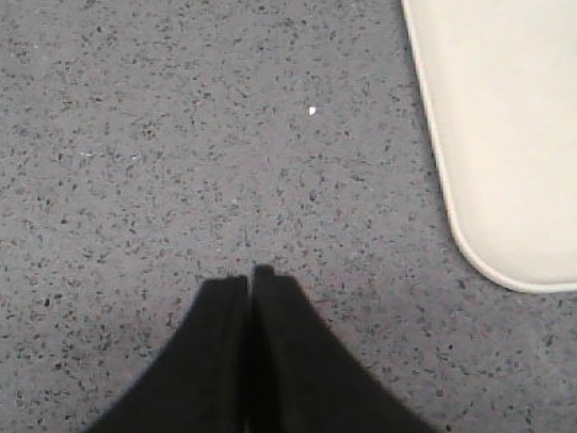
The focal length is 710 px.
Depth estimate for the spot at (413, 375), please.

30.8cm

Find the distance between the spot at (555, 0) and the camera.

38.4cm

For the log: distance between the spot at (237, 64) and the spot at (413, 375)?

17.4cm

